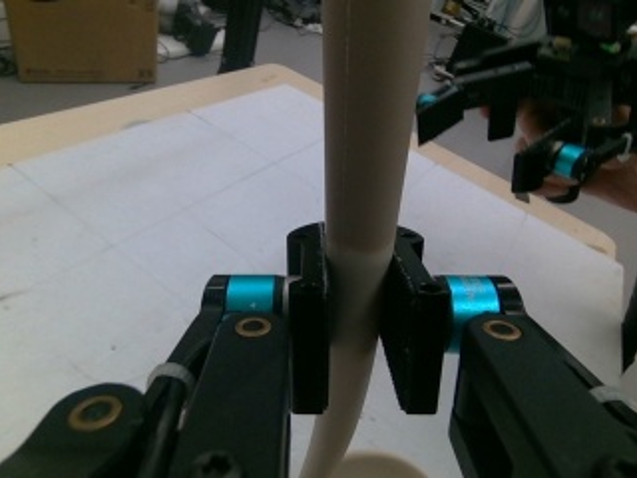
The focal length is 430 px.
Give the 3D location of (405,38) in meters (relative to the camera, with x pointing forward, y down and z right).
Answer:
(0.062, -0.029, 0.012)

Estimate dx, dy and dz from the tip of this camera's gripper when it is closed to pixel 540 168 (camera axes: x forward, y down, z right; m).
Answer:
(0.127, -0.047, 0.116)

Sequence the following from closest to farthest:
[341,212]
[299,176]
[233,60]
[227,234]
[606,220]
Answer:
[341,212], [227,234], [299,176], [233,60], [606,220]

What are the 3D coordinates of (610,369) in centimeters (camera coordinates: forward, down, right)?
(37.0, 11.1, 24.8)

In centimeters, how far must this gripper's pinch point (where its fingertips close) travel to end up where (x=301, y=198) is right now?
32.2

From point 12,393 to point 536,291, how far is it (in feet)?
1.398

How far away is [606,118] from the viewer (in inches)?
9.38

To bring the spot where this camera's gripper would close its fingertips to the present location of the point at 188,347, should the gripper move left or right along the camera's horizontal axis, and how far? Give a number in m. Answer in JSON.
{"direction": "left", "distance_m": 0.029}

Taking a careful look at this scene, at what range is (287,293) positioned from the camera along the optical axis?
3.14 inches

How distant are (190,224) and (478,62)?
252mm

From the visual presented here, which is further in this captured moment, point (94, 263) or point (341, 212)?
point (94, 263)

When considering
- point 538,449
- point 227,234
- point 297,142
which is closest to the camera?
point 538,449

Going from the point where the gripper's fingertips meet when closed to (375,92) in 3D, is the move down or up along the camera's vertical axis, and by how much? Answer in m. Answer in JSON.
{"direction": "up", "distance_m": 0.030}

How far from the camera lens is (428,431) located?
277mm

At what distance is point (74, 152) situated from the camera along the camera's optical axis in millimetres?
388

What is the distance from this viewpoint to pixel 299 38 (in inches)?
121.46

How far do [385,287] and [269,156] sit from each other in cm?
40.2

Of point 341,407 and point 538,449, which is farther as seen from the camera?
point 341,407

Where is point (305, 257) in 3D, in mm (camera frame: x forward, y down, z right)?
(89, 4, -3)

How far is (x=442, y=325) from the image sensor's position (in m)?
0.078

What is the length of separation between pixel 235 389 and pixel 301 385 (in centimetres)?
2.8

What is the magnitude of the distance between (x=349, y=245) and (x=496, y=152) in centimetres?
263.0

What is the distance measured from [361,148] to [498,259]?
1.371 ft

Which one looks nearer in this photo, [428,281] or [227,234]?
[428,281]

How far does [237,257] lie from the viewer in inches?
13.61

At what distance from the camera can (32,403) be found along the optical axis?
0.223m

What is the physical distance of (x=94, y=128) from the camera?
17.61 inches
